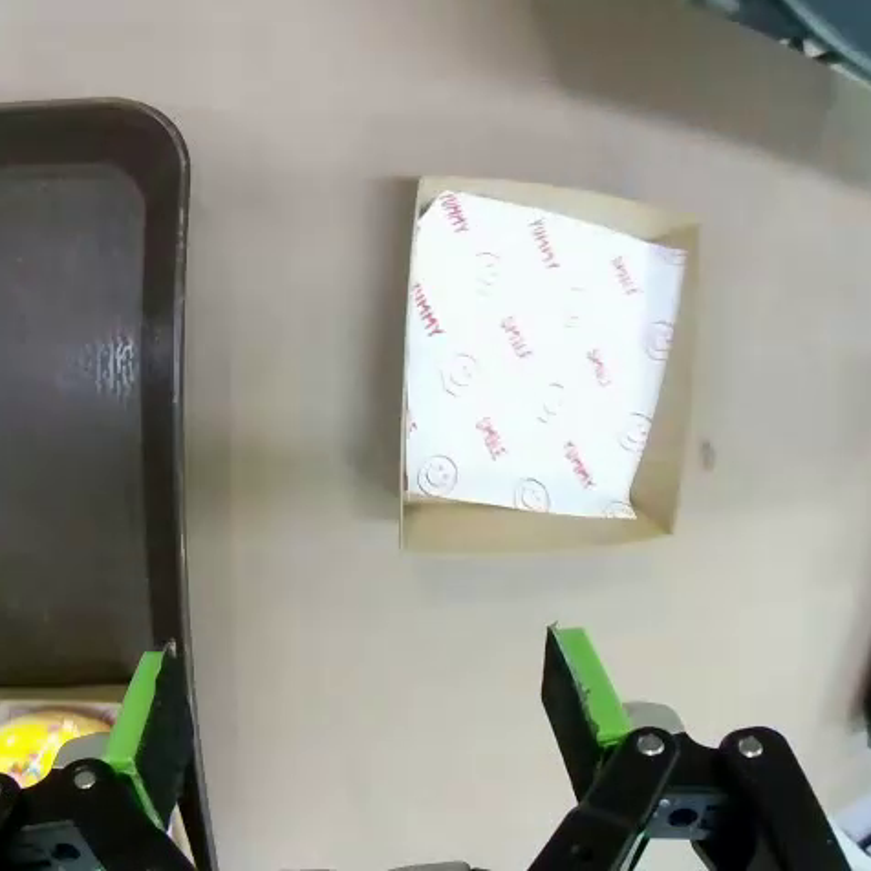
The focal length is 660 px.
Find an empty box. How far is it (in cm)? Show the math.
Pixel: (546, 387)
Opposite edges: (538, 550), (557, 188)
Size in pixels = sqrt((557 - 538)^2 + (550 - 188)^2) = 362 px
Real size ≈ 15.0 cm
Depth = focal length * real size / size in pixels = 660 * 15.0 / 362 = 27.3 cm
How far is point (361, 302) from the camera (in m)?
0.262
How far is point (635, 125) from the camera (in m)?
0.275
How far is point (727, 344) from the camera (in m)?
0.310
